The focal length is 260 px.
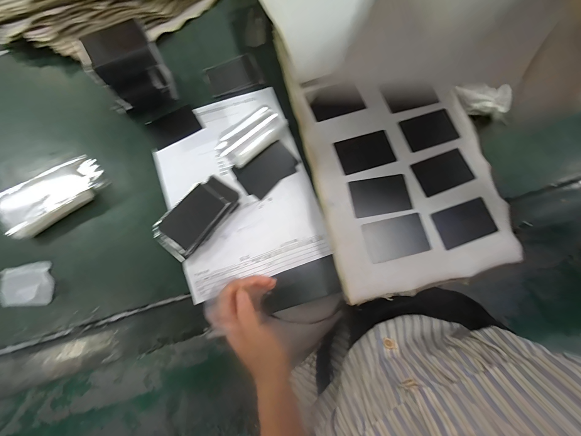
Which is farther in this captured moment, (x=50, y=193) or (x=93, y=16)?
(x=93, y=16)

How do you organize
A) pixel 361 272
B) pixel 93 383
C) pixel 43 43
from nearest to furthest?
pixel 361 272 < pixel 43 43 < pixel 93 383

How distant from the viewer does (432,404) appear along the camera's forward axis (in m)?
0.230

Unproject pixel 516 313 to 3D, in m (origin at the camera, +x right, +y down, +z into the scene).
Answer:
(0.968, 0.407, 1.097)

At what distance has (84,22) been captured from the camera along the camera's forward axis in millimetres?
412

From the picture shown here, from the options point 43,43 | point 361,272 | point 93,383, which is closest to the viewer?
point 361,272

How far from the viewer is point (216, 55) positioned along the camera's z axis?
0.444 metres

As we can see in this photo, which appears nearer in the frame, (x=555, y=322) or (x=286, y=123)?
(x=286, y=123)

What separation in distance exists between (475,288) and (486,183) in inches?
38.97

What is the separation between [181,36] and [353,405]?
0.609 m

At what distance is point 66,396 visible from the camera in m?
0.979

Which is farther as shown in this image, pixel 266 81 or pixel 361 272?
pixel 266 81

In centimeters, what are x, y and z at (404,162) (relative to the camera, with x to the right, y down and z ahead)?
(16.4, -7.9, 36.8)

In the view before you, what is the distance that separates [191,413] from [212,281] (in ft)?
3.109

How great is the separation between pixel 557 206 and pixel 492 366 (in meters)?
0.361

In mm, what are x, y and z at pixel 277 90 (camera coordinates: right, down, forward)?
(-21, -211, 424)

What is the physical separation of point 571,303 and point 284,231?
1.422m

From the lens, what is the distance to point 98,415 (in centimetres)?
96.3

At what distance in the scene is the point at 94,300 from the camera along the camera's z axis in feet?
1.141

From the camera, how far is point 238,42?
0.450 meters

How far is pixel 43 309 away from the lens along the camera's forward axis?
0.343 metres

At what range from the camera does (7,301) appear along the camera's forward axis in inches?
13.24

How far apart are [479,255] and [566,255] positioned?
1.276 meters
